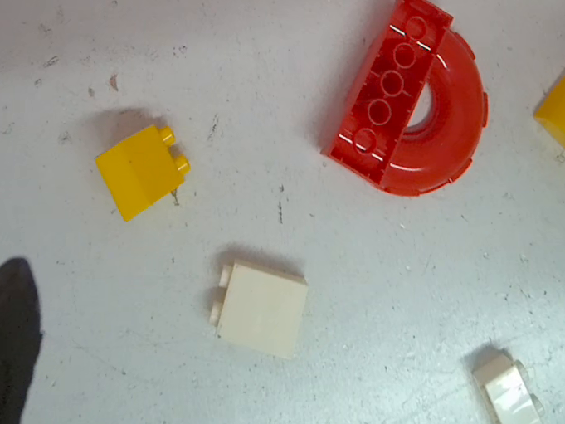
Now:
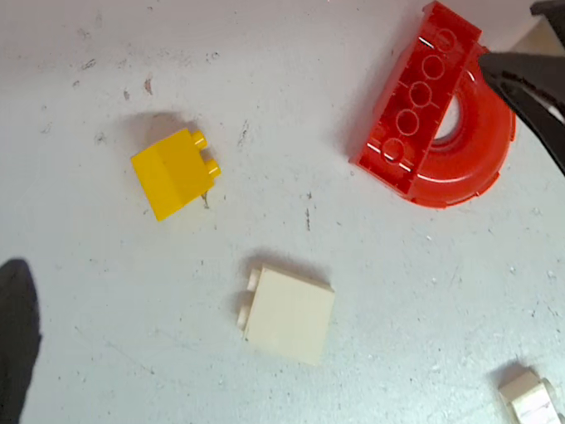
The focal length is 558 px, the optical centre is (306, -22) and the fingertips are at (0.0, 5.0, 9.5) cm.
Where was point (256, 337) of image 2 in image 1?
[229, 333]
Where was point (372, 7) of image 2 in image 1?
out of view
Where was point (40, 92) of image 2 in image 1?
[0, 92]
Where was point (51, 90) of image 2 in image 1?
[11, 89]
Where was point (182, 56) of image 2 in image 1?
[149, 50]
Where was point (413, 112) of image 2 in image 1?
[385, 101]
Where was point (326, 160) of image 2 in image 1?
[298, 152]
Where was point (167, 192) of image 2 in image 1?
[134, 190]
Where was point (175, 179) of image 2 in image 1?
[143, 177]
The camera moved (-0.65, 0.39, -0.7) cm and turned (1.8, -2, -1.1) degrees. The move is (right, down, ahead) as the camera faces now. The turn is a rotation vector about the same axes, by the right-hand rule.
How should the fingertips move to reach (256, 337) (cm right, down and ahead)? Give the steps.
In image 1: (229, 333)
Lens distortion: small
Without the rotation = (229, 333) rotated by (-1.8, 2, 1.1) degrees = (240, 355)
Disparity in y = 355 − 337 = 18 px
Pixels from centre = 355 − (-22) = 377 px
Depth = (focal length × move down − pixels from centre × move ahead) ÷ disparity = (558 × 0.39 − 377 × (-0.7)) ÷ 18 = (217.62 − (-263.9)) ÷ 18 = 481.52 ÷ 18 = 26.8 cm
Right of the camera ≈ -2.4 cm
Down from the camera ≈ 16.2 cm
From the fingertips = (right, down, depth) − fingertips = (-2.4, 16.2, 26.8) − (0.0, 5.0, 9.5) = (-2.4, 11.2, 17.3) cm
Would the fingertips close on that exact spot? no
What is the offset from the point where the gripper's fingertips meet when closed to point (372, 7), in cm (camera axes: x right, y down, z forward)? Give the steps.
In image 1: out of view, so can't triangulate
Depth ≈ 33.4 cm
Right of the camera = (x − centre x) × depth ÷ focal length = (372 − 306) × 33.4 ÷ 558 = 4.0 cm
Down from the camera = (y − centre y) × depth ÷ focal length = (7 − (-22)) × 33.4 ÷ 558 = 1.7 cm
From the fingertips = (right, down, depth) − fingertips = (4.0, 1.7, 33.4) − (0.0, 5.0, 9.5) = (4.0, -3.3, 23.9) cm
Would the fingertips close on that exact spot? no
